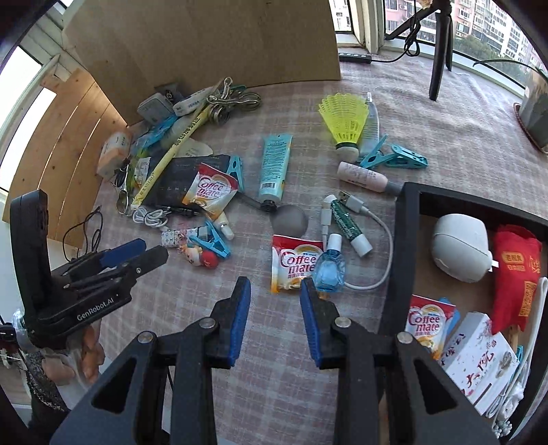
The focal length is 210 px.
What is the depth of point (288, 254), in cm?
20.8
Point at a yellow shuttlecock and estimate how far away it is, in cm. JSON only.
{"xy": [345, 113], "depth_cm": 20.1}
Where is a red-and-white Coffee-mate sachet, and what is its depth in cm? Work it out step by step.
Location: (212, 190)
Endpoints: (202, 208), (221, 171)
Apparent size = sqrt((221 - 202)**2 + (208 - 171)**2) = 42 px
Actual size ~ 5.0 cm
Distance from the camera = focal length * actual size / apparent size = 210 * 5.0 / 42 = 25.0 cm
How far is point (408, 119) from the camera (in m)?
0.218
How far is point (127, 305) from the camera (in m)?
0.270
